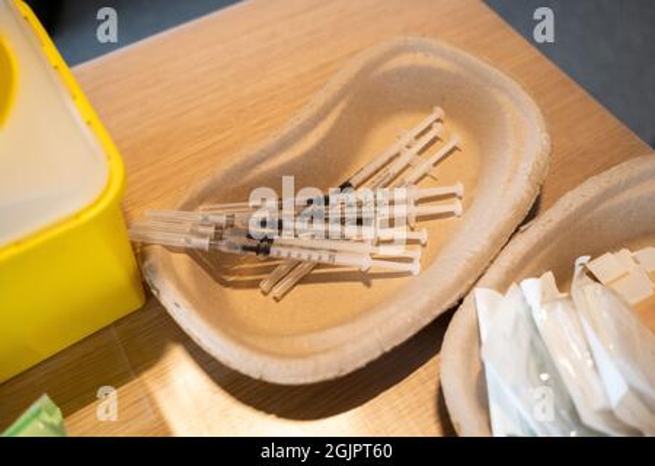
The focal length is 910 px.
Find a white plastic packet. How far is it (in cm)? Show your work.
Location: (571, 354)
Edges: (534, 278), (610, 434)
Span in the image = sqrt((610 - 534)^2 + (434 - 278)^2) = 174 px
Actual span ≈ 8.1 cm
Distance = focal length * actual span / span in the image = 910 * 8.1 / 174 = 42.4 cm
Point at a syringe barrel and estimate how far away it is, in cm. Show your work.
Location: (320, 257)
Edges: (271, 251), (370, 261)
Span in the image = sqrt((370 - 271)^2 + (261 - 251)^2) = 100 px
Actual span ≈ 5.4 cm
Distance = focal length * actual span / span in the image = 910 * 5.4 / 100 = 49.1 cm
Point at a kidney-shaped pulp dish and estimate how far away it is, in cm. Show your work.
Location: (323, 162)
Edges: (207, 348), (515, 83)
Span in the image = sqrt((515 - 207)^2 + (348 - 83)^2) = 406 px
Actual span ≈ 22.1 cm
Distance = focal length * actual span / span in the image = 910 * 22.1 / 406 = 49.5 cm
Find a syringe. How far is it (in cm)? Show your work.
Location: (270, 249)
Edges: (130, 235), (418, 267)
Span in the image = sqrt((418 - 130)^2 + (267 - 235)^2) = 290 px
Actual span ≈ 15.8 cm
Distance = focal length * actual span / span in the image = 910 * 15.8 / 290 = 49.6 cm
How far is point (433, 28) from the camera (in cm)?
59.6
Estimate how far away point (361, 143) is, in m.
0.548
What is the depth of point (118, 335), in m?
0.475
